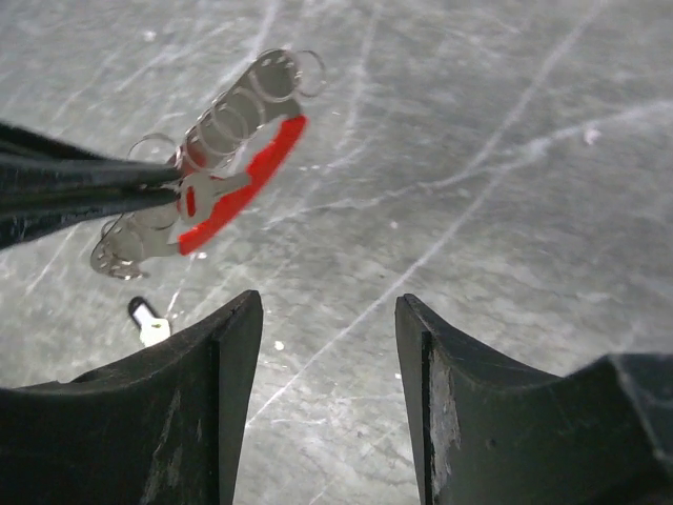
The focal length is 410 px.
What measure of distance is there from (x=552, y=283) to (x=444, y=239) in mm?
75

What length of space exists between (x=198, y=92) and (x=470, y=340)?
394 mm

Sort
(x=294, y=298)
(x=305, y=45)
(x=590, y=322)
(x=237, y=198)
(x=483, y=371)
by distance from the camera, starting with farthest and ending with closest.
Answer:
(x=305, y=45), (x=294, y=298), (x=590, y=322), (x=237, y=198), (x=483, y=371)

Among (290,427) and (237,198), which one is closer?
(237,198)

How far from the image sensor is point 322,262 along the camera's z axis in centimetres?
32.5

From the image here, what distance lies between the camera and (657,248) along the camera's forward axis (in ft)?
0.799

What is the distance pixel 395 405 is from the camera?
28.8 cm

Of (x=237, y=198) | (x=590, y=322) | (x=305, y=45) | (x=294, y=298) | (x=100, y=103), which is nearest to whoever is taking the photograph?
(x=237, y=198)

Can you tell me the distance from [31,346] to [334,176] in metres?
0.386

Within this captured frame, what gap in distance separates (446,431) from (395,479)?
0.770 feet

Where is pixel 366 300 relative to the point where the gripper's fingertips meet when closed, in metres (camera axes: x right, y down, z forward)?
(0.019, 0.021, 0.157)

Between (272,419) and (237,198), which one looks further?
(272,419)

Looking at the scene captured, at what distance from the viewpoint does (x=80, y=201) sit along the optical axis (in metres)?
0.151

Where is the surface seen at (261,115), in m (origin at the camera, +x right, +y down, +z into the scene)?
(-0.040, -0.064, 0.197)

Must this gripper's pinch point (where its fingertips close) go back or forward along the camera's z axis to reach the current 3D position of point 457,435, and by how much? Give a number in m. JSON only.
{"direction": "back", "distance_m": 0.077}

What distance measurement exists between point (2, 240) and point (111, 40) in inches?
17.02

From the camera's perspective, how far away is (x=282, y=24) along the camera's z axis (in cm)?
37.6

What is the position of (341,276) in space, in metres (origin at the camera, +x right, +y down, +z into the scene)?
(-0.002, 0.020, 0.317)

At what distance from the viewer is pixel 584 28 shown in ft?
0.907

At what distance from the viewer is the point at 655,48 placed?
25.9cm

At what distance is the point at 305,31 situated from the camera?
1.195ft

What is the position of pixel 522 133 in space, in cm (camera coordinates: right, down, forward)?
(12.2, -8.0, 28.2)

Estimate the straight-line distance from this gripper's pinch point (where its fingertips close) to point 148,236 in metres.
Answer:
0.112

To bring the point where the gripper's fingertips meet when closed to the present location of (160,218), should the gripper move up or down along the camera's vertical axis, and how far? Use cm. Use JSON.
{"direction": "up", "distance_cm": 3.2}

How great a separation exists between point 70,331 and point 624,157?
507 mm

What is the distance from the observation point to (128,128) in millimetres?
433
